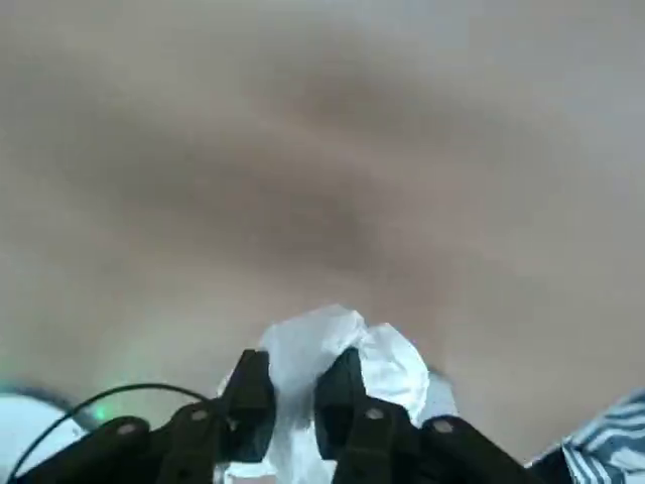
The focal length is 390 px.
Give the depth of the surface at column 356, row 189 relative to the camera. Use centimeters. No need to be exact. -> 33
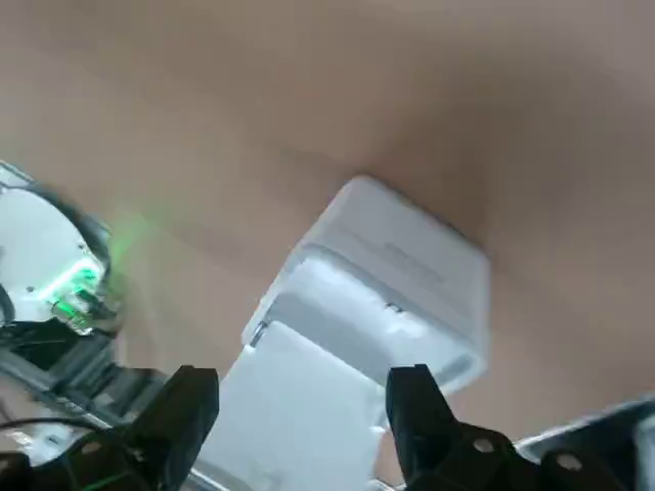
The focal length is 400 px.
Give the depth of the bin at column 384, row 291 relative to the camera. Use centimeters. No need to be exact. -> 25
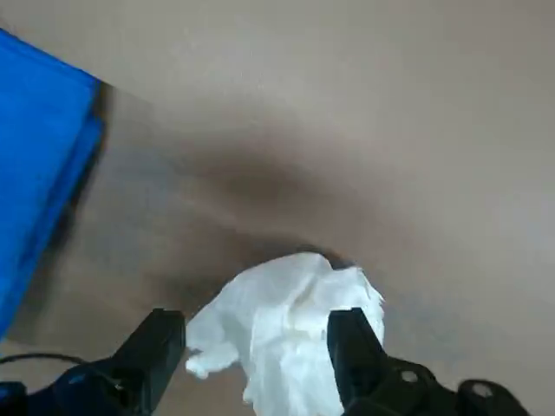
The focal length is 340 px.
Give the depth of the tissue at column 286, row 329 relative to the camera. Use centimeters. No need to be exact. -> 19
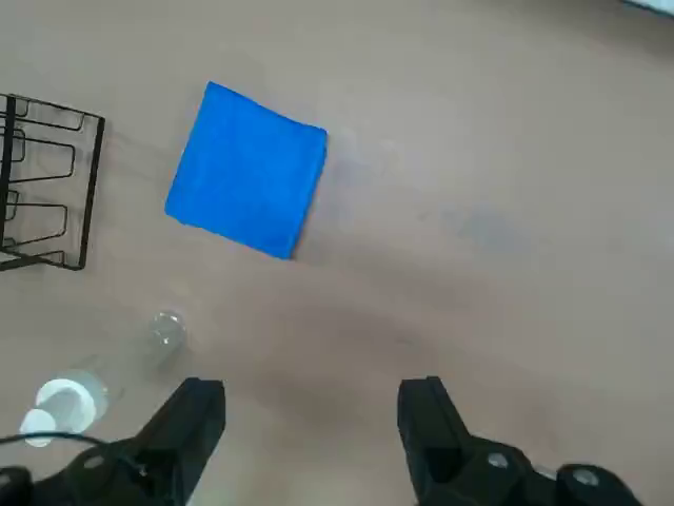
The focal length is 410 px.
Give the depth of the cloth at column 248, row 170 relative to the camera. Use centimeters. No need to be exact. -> 54
